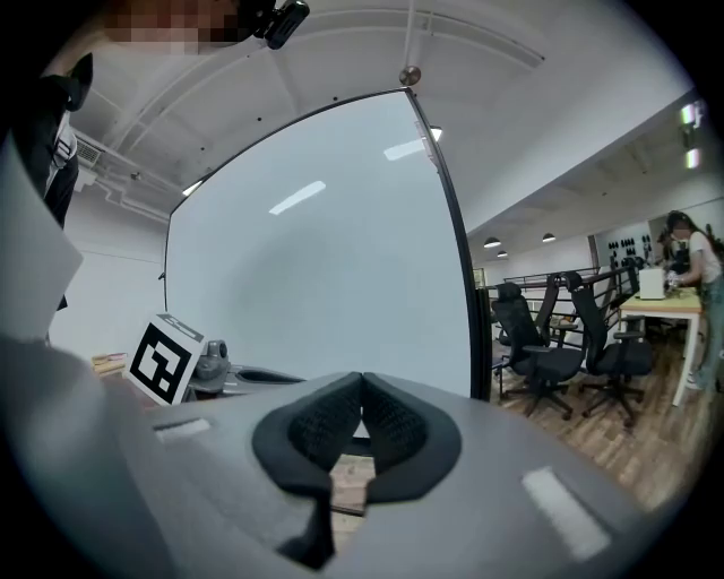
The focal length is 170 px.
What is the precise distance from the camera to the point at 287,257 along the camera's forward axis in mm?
362

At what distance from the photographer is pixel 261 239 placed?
380 mm

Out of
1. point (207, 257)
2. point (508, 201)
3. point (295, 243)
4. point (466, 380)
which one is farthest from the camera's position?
point (508, 201)

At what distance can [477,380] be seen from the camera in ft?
0.882

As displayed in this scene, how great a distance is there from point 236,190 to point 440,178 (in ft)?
1.841

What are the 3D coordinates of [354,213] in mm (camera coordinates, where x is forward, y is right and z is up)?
(328, -17, 153)

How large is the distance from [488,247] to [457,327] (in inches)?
184.77

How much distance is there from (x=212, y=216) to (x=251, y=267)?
299 mm

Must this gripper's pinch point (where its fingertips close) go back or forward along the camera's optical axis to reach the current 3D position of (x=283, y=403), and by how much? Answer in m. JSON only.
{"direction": "back", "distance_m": 0.045}

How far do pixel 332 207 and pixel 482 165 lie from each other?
3.024 meters

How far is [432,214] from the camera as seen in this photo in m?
0.294

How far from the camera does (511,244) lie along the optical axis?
3185 mm

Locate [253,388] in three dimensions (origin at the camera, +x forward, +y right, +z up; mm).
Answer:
(138, -109, -100)

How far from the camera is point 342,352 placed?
0.335m

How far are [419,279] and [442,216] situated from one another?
0.130 metres

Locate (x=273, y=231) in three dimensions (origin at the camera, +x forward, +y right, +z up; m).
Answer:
(0.372, -0.217, 0.139)

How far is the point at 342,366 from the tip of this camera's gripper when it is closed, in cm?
25.4

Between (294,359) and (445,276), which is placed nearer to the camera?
(445,276)

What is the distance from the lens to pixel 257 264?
1.256ft

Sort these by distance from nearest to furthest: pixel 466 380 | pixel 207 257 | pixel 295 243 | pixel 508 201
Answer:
pixel 466 380 → pixel 295 243 → pixel 207 257 → pixel 508 201

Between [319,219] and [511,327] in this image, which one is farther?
[511,327]

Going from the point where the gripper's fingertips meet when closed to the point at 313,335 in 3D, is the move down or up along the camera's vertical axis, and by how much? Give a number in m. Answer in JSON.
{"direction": "down", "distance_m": 0.047}

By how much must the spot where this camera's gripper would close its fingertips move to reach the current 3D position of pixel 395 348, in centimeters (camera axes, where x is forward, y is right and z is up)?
(20.4, 6.8, -6.2)

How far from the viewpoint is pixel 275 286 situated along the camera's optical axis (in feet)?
1.213

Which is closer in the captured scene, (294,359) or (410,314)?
(410,314)

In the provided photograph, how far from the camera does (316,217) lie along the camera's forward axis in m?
0.346

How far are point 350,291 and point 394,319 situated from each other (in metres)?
0.100
